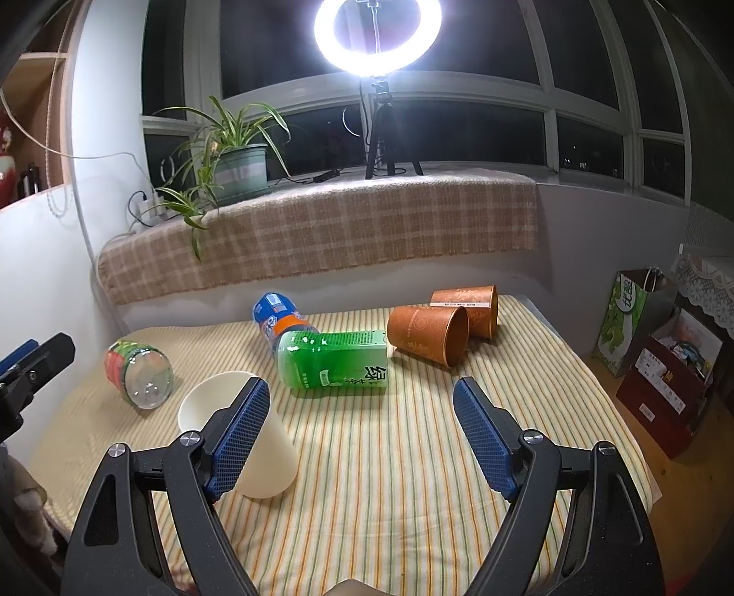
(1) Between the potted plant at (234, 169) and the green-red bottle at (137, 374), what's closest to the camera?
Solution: The green-red bottle
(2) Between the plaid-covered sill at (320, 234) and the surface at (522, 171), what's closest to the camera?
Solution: The plaid-covered sill at (320, 234)
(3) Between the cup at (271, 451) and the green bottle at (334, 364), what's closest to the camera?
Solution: The cup
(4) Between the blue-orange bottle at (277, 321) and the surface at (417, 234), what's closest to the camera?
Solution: The blue-orange bottle at (277, 321)
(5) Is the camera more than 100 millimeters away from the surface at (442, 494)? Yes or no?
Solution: Yes
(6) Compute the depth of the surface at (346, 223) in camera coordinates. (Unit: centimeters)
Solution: 42.9 centimeters
